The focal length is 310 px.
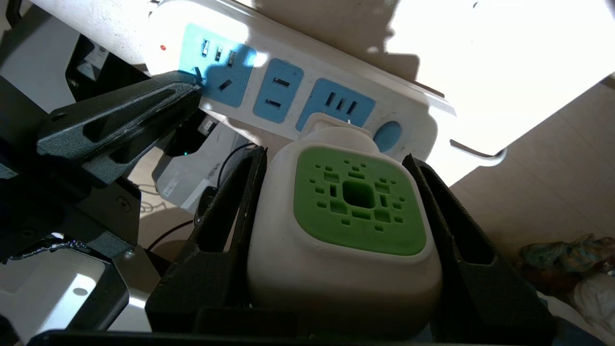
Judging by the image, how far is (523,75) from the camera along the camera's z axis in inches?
7.39

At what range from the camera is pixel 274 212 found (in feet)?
0.24

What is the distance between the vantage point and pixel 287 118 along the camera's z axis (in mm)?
173

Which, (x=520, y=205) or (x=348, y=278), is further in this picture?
(x=520, y=205)

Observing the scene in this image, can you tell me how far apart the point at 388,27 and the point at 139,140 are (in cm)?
14.6

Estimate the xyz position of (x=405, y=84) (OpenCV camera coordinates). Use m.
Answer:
(0.057, -0.051, 0.176)

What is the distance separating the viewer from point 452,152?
0.718ft

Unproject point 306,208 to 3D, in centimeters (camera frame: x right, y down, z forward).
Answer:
(0.0, 0.8, 7.3)

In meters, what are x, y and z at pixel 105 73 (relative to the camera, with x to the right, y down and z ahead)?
(-0.511, -0.253, 0.783)

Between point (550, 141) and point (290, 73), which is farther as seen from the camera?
point (550, 141)

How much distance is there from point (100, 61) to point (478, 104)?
875 millimetres

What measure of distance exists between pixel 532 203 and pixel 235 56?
1500mm

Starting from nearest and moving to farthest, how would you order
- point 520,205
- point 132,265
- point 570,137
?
1. point 132,265
2. point 570,137
3. point 520,205

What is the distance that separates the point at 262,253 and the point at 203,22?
121 mm

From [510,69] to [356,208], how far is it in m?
0.17

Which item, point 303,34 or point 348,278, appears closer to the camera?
point 348,278

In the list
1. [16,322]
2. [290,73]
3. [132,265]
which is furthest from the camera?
[132,265]

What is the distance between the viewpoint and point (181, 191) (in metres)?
0.95

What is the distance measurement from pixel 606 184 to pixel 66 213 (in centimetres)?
169.4

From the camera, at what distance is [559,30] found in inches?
6.80

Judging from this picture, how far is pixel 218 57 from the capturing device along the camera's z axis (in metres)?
0.15

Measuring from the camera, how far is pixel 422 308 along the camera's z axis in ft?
0.23

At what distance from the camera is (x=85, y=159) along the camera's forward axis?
0.15 m
